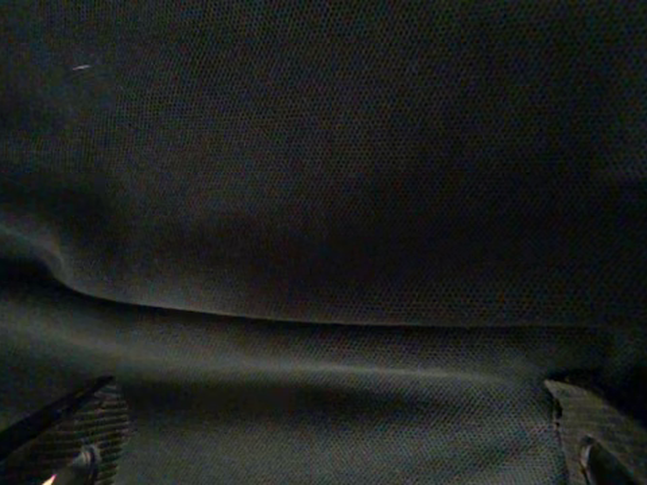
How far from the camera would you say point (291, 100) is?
0.314 ft

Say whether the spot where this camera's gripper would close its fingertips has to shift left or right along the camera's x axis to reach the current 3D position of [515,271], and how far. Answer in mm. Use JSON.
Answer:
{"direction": "right", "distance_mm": 40}

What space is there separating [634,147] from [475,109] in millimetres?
29

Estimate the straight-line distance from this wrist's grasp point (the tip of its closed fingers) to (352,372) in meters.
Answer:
0.017

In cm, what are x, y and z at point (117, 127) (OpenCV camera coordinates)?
(-5.4, -3.0, 11.5)

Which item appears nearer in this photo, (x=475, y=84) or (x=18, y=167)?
(x=475, y=84)

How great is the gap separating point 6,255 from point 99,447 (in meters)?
0.088

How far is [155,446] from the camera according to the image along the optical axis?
0.442 feet

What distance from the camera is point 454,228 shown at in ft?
0.310

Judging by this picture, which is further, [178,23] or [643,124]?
[178,23]

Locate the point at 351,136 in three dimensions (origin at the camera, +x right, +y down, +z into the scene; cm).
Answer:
(0.6, -2.3, 9.4)

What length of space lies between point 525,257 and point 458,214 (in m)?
0.016

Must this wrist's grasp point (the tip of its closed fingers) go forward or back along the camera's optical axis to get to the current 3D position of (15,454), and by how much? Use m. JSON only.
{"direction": "back", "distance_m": 0.031}

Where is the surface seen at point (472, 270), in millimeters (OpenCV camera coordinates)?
(32, 6, 95)

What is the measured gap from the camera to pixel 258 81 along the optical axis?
97 millimetres

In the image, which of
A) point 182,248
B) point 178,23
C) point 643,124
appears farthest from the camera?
point 182,248

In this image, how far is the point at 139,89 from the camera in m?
0.109

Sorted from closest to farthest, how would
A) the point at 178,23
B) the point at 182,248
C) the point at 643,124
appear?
the point at 643,124
the point at 178,23
the point at 182,248

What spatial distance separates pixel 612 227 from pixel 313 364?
74mm

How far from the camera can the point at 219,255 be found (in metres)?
0.115

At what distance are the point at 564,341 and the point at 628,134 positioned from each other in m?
0.044

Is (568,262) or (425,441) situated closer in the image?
(568,262)

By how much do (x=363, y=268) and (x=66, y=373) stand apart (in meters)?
0.107

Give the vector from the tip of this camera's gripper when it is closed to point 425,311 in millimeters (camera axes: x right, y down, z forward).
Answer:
(22, -19, 4)

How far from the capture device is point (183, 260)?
0.118 metres

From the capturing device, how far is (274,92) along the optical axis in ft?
0.317

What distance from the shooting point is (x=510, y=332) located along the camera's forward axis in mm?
95
